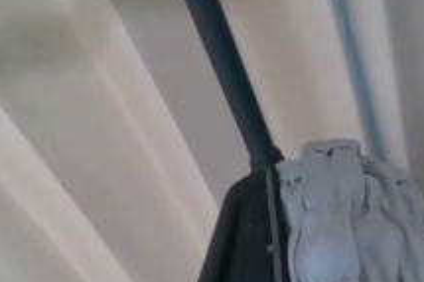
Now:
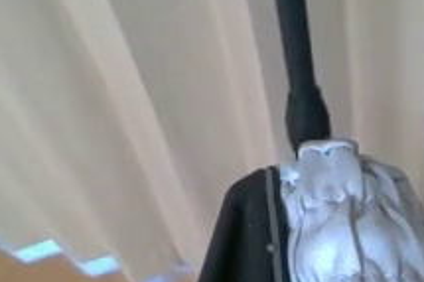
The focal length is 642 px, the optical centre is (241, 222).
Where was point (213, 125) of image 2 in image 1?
[162, 240]
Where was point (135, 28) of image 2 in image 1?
[61, 171]
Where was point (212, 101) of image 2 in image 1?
[154, 218]
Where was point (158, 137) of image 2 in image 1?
[111, 270]
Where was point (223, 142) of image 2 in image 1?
[177, 254]
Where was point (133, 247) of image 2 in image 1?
out of view
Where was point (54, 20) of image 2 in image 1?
out of view
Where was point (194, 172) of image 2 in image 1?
out of view
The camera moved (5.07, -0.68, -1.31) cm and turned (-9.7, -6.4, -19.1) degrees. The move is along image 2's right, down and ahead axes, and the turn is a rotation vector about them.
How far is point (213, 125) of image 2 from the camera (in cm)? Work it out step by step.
In image 1: (162, 240)
Lens distortion: small
Without the rotation = (162, 240) rotated by (9.7, 6.4, 19.1) degrees = (249, 118)
Parallax in x = 249 - 213 = 36 px
Pixels from centre = 249 - 241 = 8 px
Depth = (focal length * move right - pixels from centre * move ahead) / parallax = (642 * 5.07 - 8 * (-1.31)) / 36 = (3254.94 - (-10.48)) / 36 = 3265.42 / 36 = 90.7 cm
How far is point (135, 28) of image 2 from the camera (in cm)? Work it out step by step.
In image 1: (61, 171)
Lens distortion: small
Without the rotation = (61, 171) rotated by (9.7, 6.4, 19.1) degrees = (175, 18)
Parallax in x = 175 - 135 = 40 px
Pixels from centre = 175 - 241 = -66 px
Depth = (focal length * move right - pixels from centre * move ahead) / parallax = (642 * 5.07 - (-66) * (-1.31)) / 40 = (3254.94 - 86.46) / 40 = 3168.48 / 40 = 79.2 cm
